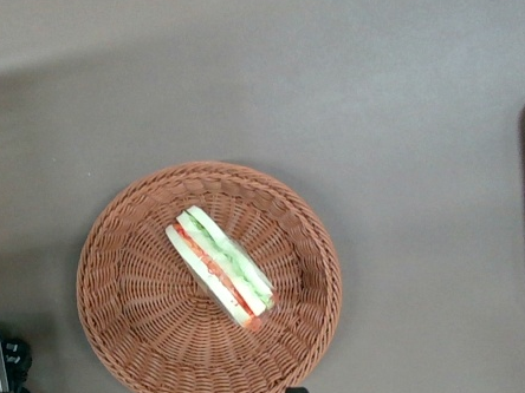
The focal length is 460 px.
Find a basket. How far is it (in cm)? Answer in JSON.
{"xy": [138, 307], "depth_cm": 55.6}
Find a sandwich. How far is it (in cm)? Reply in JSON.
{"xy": [220, 267], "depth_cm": 46.1}
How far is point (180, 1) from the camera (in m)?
0.50
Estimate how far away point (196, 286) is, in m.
0.54
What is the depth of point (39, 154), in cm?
53.6
